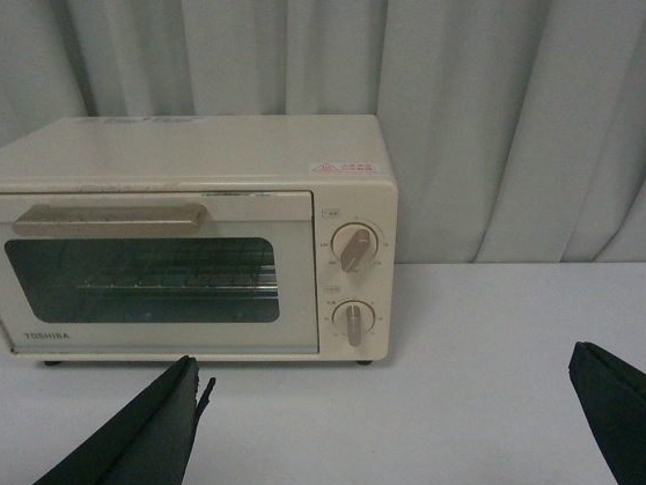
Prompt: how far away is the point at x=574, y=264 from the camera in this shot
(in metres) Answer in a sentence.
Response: The point at x=574, y=264 sits about 0.608 metres away.

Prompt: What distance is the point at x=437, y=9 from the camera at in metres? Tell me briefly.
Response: Close to 0.439 metres.

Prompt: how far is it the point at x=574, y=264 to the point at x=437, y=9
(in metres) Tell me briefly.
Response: Close to 0.378 metres.

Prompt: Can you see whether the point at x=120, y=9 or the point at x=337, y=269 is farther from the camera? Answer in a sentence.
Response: The point at x=120, y=9 lies farther out.

